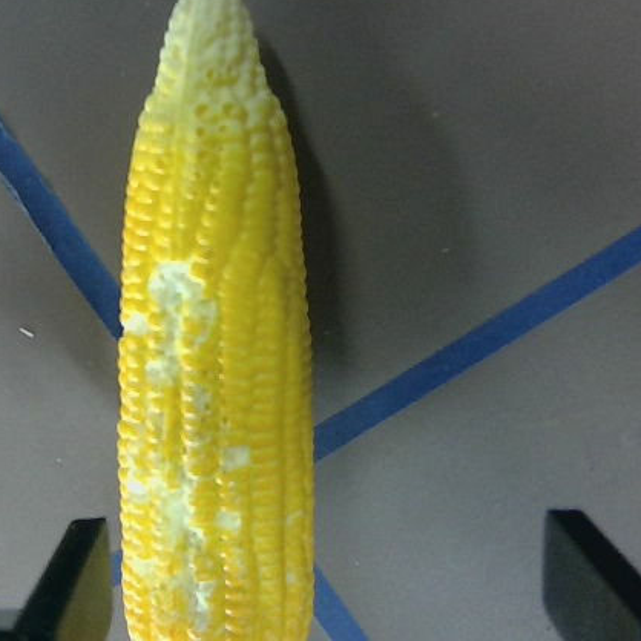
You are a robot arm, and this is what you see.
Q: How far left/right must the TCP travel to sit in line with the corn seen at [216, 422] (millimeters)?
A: Left by 24 mm.
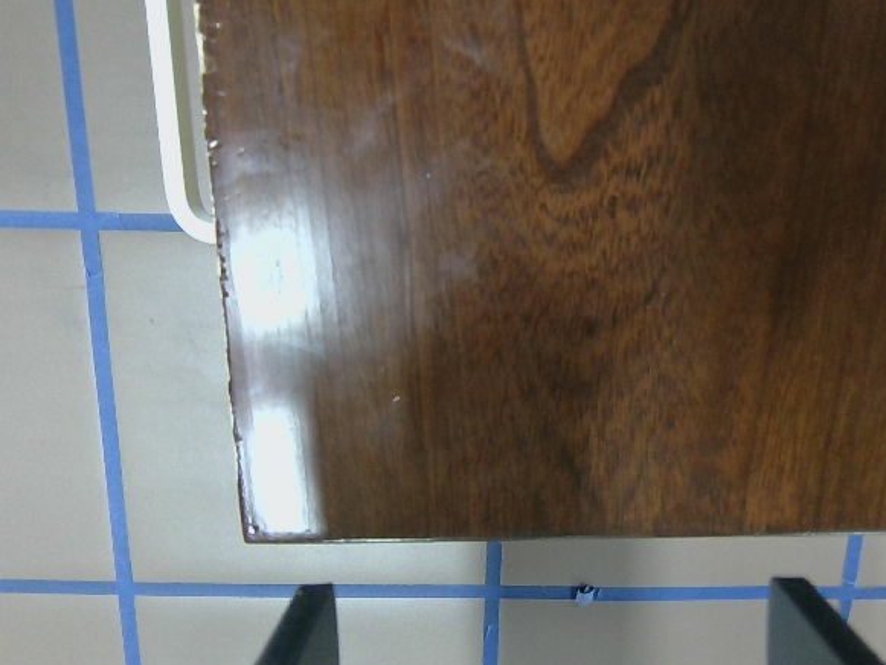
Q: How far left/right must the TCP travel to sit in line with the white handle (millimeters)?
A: Left by 127 mm.
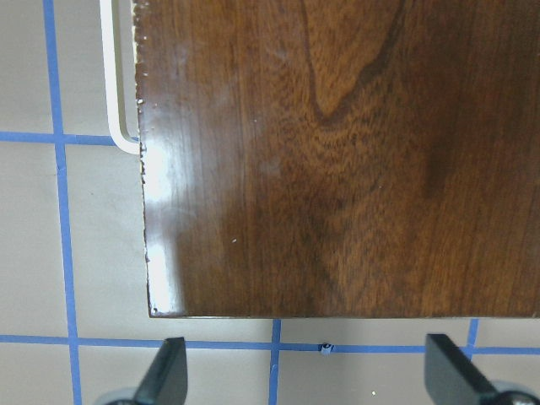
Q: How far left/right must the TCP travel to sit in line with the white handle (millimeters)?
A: Left by 114 mm.
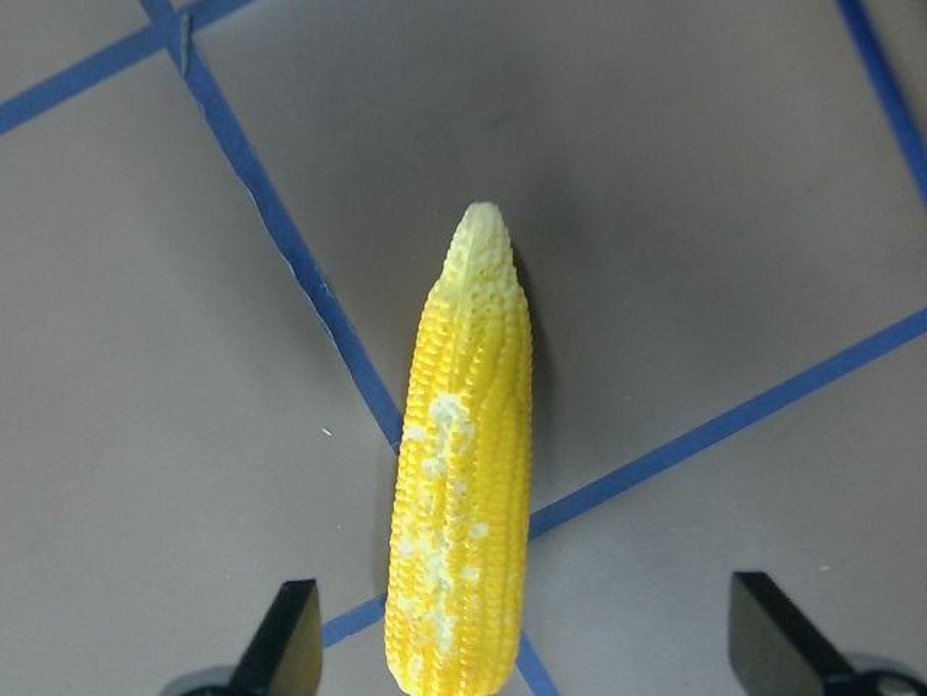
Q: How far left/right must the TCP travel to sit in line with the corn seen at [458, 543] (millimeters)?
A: Left by 16 mm.
